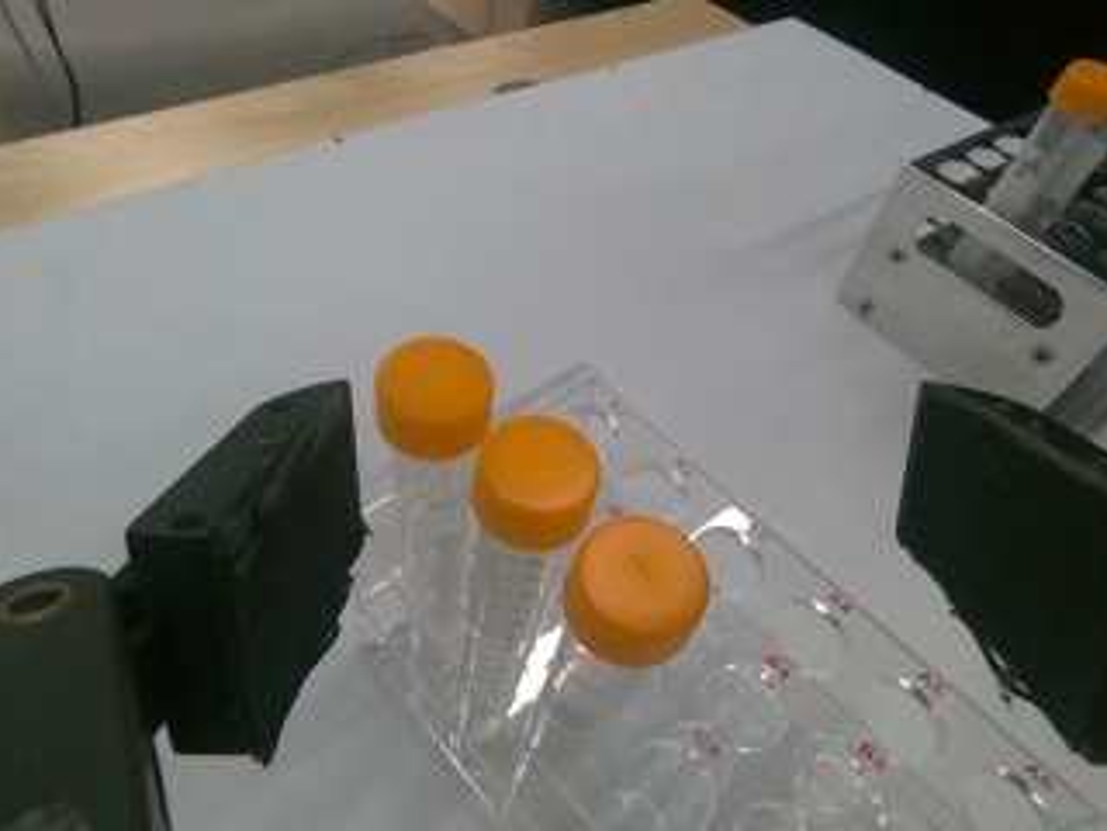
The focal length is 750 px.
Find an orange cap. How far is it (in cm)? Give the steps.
Position in the image: (638, 590)
Edges: (602, 659), (667, 529)
Size in pixels = √((667 − 602)² + (659 − 529)²) = 145 px
True size ≈ 2.2 cm
Distance from the camera = focal length × true size ÷ size in pixels = 750 × 2.2 ÷ 145 = 11.4 cm
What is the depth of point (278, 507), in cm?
7.3
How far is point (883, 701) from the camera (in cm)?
16.0
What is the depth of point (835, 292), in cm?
35.9
